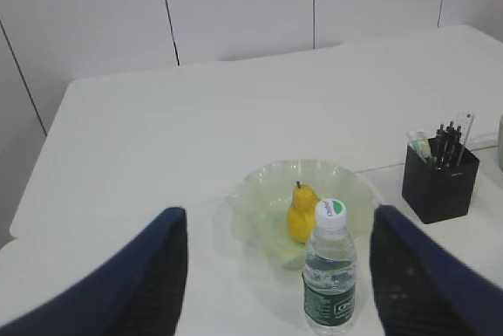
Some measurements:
distance camera to the bottle at (329, 273) - 454 mm
required jaw opening for the bottle at (329, 273) - 54 mm
